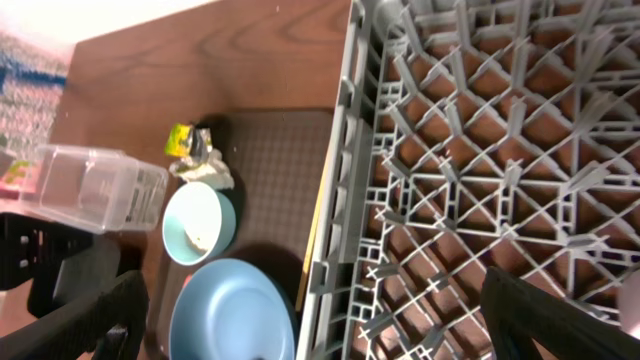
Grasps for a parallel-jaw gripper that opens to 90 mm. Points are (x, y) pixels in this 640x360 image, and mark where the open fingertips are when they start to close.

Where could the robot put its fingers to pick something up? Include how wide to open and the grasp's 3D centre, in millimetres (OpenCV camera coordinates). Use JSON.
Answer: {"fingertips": [[568, 55], [616, 64]], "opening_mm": 34, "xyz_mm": [240, -103, 280]}

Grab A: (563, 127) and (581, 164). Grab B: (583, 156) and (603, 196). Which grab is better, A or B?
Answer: B

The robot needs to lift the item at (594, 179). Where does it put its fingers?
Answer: [[564, 178], [615, 174]]

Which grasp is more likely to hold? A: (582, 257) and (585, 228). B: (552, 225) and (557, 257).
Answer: A

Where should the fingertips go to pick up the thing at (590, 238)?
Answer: [[585, 223], [587, 262]]

